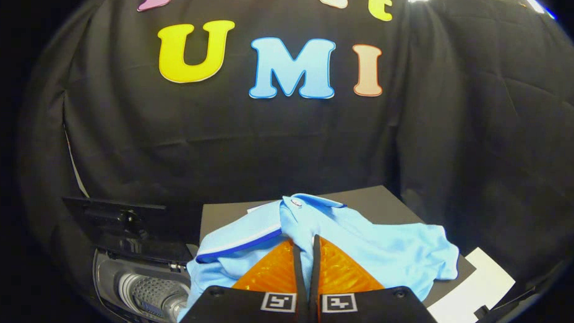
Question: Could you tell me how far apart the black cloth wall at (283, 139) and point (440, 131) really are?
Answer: 29.5 inches

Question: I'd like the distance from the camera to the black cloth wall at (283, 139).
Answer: 34.1 inches

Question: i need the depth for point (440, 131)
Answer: 29.7 inches

